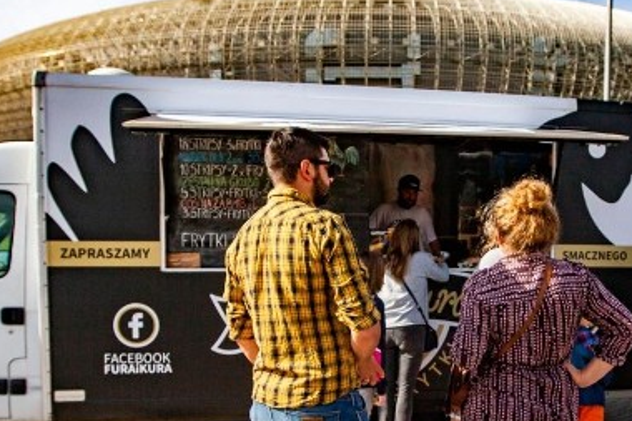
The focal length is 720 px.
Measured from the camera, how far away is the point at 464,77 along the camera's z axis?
46.7 m

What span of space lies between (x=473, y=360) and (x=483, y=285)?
0.96 feet

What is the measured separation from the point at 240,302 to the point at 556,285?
122 centimetres

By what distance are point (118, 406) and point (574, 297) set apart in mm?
4177

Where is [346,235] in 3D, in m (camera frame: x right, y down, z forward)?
(0.11, 0.09, 2.54)

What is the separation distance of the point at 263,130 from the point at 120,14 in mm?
51035

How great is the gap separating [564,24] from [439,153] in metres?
44.5

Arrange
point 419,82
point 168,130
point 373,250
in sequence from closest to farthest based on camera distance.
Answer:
point 373,250, point 168,130, point 419,82

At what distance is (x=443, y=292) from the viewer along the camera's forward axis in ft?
19.6

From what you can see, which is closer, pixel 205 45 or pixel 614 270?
pixel 614 270

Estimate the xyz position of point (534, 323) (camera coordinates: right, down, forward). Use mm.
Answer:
(835, 428, 2645)

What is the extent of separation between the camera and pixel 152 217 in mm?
5880

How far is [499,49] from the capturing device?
46482mm

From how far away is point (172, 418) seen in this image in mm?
5799

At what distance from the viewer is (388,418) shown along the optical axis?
568 cm

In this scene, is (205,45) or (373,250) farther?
(205,45)

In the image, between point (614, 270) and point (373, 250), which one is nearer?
point (373, 250)

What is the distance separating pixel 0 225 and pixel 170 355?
1.65 metres

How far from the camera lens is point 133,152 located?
5914 millimetres

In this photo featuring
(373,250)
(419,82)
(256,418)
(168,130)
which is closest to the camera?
(256,418)

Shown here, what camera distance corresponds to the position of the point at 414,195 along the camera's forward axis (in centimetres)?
658

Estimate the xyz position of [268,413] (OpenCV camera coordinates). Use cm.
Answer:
(-16, 72, 252)

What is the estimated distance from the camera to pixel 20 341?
5.85 meters
